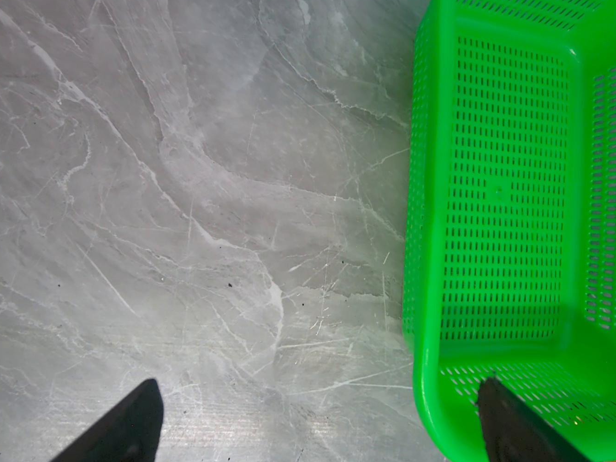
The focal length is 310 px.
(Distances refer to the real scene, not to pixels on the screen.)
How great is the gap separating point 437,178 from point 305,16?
0.187 metres

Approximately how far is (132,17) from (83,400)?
0.278 meters

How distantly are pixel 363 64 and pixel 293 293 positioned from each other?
0.204 meters

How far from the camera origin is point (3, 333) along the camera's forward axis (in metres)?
0.237

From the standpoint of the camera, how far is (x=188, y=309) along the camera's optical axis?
10.15 inches

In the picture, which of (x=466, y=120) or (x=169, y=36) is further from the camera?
(x=466, y=120)

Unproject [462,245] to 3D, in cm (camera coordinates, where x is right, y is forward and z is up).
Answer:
(14.9, 29.3, -1.2)

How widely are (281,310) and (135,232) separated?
13.0cm

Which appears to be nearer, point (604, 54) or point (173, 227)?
point (173, 227)

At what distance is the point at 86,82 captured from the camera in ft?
0.788

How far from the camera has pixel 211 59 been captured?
0.835 feet

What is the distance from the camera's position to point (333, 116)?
27.4 cm

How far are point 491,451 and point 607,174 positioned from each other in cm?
33.9

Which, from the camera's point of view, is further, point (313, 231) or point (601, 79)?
point (601, 79)

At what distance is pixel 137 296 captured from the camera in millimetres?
251

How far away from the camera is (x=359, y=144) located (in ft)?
0.914

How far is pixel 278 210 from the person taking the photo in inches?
10.55

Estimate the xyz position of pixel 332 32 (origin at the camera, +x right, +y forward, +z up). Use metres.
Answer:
(0.022, 0.271, 0.167)

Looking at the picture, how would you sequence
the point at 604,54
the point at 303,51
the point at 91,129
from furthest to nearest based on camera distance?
the point at 604,54, the point at 303,51, the point at 91,129

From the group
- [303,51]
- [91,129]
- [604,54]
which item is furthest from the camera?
[604,54]

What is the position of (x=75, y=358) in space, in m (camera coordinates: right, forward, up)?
(-0.173, 0.245, -0.088)

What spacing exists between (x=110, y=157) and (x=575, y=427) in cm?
39.7

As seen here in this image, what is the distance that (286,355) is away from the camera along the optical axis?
27.3 centimetres
